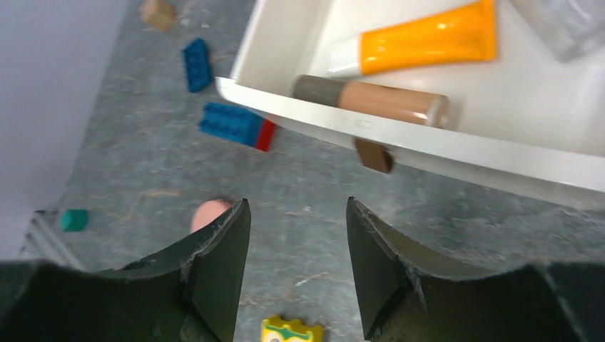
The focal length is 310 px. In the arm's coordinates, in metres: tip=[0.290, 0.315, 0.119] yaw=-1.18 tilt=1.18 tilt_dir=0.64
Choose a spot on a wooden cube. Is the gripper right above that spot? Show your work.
Wooden cube: at (158, 14)
Spot straight below the gripper: (370, 220)
Error right in the image ≈ -0.273 m
Error up in the image ≈ 0.287 m
Image right, in the arm's axes = (cos(yaw), sin(yaw)) = (cos(-1.18), sin(-1.18)) = (0.381, -0.925)
Image up, in the arm's axes = (-sin(yaw), cos(yaw)) = (0.925, 0.381)
Move = error right × image right + error up × image up = -0.273 × (0.381, -0.925) + 0.287 × (0.925, 0.381) = (0.161, 0.362) m
New position = tip + move = (0.290, 0.315) + (0.161, 0.362) = (0.451, 0.677) m
Distance to move = √(0.161² + 0.362²) = 0.396 m
Lined up (within 0.02 m)? 0.396 ≥ 0.02, so no
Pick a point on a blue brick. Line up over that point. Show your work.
Blue brick: at (198, 74)
Spot straight below the gripper: (370, 220)
Error right in the image ≈ -0.197 m
Error up in the image ≈ 0.180 m
Image right, in the arm's axes = (cos(yaw), sin(yaw)) = (cos(-1.18), sin(-1.18)) = (0.381, -0.925)
Image up, in the arm's axes = (-sin(yaw), cos(yaw)) = (0.925, 0.381)
Move = error right × image right + error up × image up = -0.197 × (0.381, -0.925) + 0.180 × (0.925, 0.381) = (0.091, 0.251) m
New position = tip + move = (0.290, 0.315) + (0.091, 0.251) = (0.381, 0.566) m
Distance to move = √(0.091² + 0.251²) = 0.267 m
Already lined up (within 0.02 m)? 0.267 ≥ 0.02, so no
